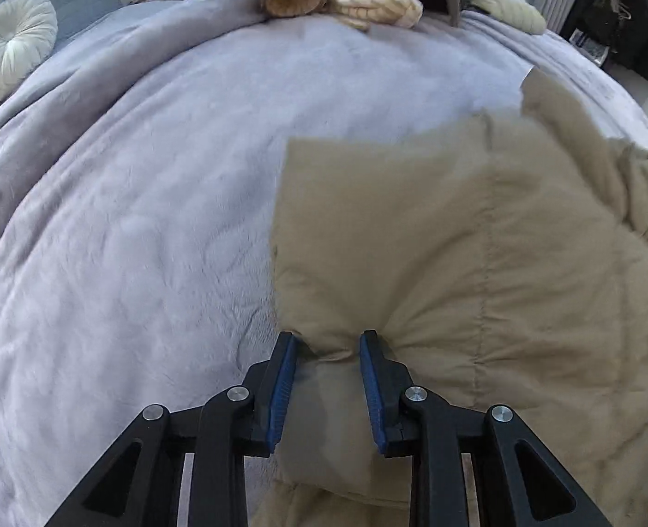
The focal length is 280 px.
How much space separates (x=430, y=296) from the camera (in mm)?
101

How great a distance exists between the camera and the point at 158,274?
0.148m

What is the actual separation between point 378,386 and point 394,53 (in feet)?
1.173

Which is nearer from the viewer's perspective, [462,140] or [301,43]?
[462,140]

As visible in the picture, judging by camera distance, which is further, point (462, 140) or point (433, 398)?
point (462, 140)

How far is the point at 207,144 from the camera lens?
7.73 inches

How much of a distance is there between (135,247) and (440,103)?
0.276 m

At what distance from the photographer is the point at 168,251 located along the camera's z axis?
0.505 ft

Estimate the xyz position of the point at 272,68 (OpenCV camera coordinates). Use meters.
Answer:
(-0.057, -0.210, 0.252)

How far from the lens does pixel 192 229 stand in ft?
0.525

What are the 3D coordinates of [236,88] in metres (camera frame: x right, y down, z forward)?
(-0.087, -0.171, 0.234)

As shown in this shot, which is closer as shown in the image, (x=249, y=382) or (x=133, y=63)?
(x=249, y=382)

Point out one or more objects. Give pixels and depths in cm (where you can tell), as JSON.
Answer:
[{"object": "cream pillow", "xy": [505, 1]}, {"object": "beige quilted puffer jacket", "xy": [487, 251], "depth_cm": 9.8}, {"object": "round white cushion", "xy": [3, 47]}, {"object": "lavender blanket", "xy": [141, 227], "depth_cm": 16.3}]

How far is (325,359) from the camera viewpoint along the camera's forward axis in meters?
0.103

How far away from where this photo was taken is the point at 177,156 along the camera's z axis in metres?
0.193

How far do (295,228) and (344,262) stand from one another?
0.083 feet

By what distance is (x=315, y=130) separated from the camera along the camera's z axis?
19.7 cm

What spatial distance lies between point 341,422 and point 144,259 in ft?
0.475
